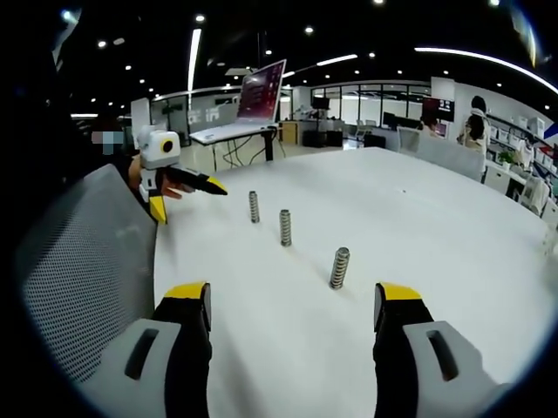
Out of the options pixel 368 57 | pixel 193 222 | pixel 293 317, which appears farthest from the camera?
pixel 368 57

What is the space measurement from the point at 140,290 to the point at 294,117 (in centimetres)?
584.1

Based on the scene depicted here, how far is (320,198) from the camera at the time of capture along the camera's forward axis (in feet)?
1.390

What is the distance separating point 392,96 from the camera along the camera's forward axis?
401.3 cm

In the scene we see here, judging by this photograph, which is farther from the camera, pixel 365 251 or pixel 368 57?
pixel 368 57

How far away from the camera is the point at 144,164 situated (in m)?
0.250

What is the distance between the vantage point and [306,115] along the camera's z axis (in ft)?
16.721

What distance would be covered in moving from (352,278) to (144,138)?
1.299 feet

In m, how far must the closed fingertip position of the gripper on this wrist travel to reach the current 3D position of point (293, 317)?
0.070

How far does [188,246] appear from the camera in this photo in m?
0.278

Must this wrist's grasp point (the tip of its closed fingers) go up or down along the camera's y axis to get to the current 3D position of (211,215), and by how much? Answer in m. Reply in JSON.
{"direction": "up", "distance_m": 0.040}

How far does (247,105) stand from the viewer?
714 mm

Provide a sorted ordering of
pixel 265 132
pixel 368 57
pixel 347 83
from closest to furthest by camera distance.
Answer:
pixel 265 132 → pixel 368 57 → pixel 347 83

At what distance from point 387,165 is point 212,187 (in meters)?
0.719

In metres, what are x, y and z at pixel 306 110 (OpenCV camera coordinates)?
(0.626, -2.971, 5.198)

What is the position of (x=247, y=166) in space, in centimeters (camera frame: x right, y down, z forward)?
(-15.4, -15.2, 70.5)

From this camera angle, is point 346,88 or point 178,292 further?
point 346,88

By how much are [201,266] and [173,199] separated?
315mm

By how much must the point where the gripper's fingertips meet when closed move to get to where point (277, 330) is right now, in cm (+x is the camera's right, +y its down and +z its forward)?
(-1.3, 6.4, 2.8)

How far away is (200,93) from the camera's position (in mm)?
4522

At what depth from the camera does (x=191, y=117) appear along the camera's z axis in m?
4.698

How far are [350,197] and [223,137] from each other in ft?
1.288

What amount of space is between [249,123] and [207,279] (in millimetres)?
656

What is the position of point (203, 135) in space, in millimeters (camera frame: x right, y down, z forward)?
(-297, -252, 583)

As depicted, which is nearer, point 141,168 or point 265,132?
point 141,168

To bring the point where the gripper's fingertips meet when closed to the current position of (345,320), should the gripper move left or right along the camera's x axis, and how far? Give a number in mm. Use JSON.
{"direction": "right", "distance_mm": 58}

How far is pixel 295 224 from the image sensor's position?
330 mm
